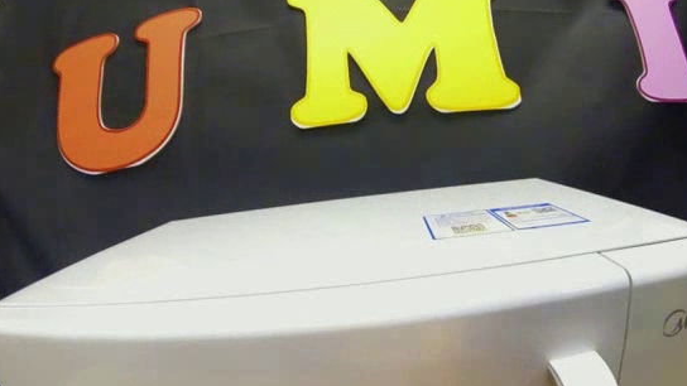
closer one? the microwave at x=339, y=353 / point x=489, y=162 It looks like the microwave at x=339, y=353 is nearer.
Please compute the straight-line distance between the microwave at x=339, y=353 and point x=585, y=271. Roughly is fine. They're about 0.09 meters apart.
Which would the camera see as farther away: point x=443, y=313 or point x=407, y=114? Point x=407, y=114 is farther.
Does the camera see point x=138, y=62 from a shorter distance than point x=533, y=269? no
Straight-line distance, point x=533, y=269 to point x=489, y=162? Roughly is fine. Best guess: 0.46 meters.
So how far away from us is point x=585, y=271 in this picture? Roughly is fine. Roughly 0.11 meters from the viewpoint.
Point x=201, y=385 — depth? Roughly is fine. Roughly 0.12 meters from the viewpoint.
